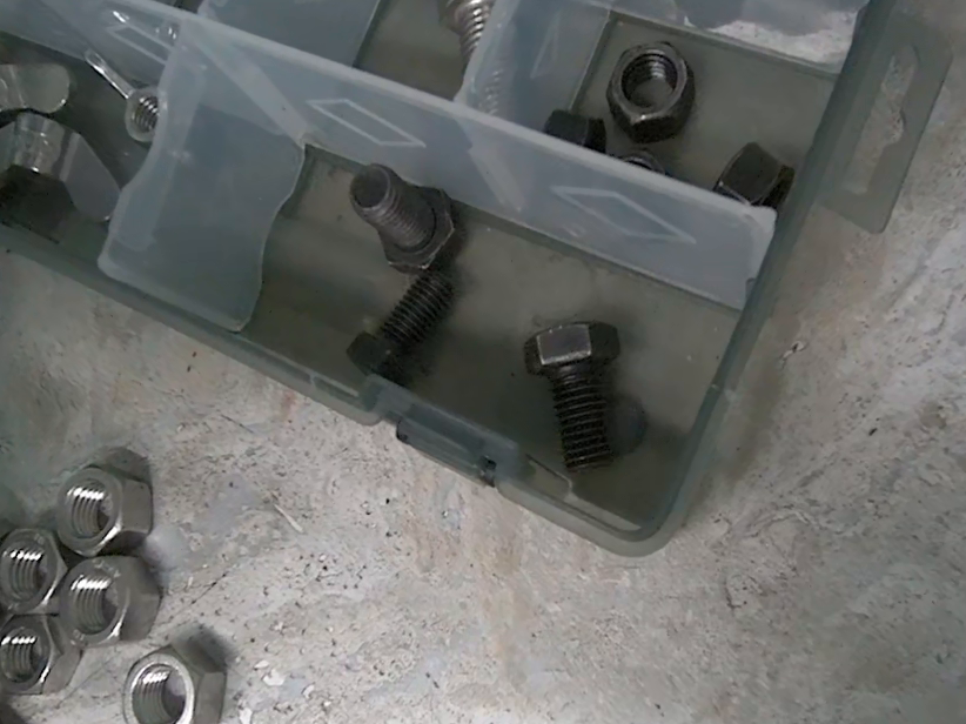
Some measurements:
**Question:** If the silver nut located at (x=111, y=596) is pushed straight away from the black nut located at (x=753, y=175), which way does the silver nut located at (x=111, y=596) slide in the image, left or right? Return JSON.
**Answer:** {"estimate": "left"}

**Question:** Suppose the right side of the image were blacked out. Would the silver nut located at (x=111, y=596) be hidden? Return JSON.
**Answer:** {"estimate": "no"}

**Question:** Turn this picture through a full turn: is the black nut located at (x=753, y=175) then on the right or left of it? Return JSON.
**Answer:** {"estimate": "right"}

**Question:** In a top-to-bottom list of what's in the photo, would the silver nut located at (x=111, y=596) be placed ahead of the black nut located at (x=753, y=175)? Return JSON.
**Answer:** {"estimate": "no"}

